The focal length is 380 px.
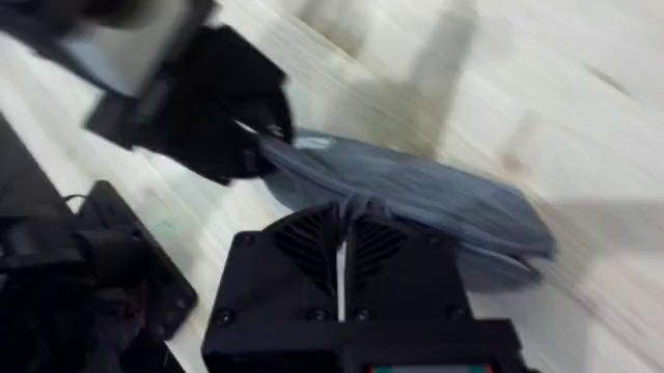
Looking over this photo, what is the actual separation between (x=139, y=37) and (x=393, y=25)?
0.225m

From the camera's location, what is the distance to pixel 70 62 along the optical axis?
166 millimetres

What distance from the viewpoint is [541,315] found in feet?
0.913

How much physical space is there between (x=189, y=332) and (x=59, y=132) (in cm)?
32.7

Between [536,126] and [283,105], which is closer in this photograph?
[283,105]

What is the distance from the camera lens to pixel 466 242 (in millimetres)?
236

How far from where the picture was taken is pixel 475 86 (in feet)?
1.000

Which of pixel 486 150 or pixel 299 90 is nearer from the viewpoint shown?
pixel 486 150

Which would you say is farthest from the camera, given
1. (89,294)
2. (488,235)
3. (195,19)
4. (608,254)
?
(89,294)

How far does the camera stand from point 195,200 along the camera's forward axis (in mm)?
410

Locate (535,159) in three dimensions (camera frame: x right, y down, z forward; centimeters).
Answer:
(15.0, -1.7, 28.5)

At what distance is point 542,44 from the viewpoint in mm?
288

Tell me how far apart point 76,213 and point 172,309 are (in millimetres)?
194

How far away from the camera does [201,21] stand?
20.3 centimetres

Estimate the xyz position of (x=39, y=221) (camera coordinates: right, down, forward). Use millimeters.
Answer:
(-256, 35, 327)

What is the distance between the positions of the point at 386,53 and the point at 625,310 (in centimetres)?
26.5

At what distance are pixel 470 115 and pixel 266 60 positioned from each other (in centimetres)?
16.6

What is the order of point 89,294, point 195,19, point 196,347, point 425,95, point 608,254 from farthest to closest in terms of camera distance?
point 196,347, point 89,294, point 425,95, point 608,254, point 195,19

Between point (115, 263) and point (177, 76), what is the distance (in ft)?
0.879

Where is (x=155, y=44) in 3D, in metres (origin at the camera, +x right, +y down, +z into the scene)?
(-0.087, -0.066, 0.182)

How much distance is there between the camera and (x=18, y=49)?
1.806ft

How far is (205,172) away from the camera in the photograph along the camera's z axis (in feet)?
0.771

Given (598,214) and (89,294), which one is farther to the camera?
(89,294)
